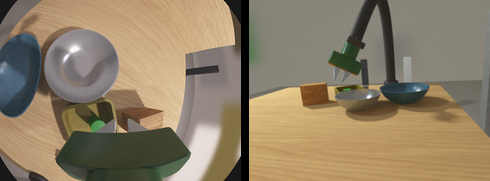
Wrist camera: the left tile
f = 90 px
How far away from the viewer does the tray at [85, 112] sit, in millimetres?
201 mm
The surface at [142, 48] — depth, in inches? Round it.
12 in
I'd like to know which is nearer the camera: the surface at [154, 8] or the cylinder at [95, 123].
the cylinder at [95, 123]
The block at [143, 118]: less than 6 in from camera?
no
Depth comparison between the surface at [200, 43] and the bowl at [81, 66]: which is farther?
the surface at [200, 43]
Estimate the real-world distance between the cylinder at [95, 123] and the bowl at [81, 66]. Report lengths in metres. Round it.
0.14 m
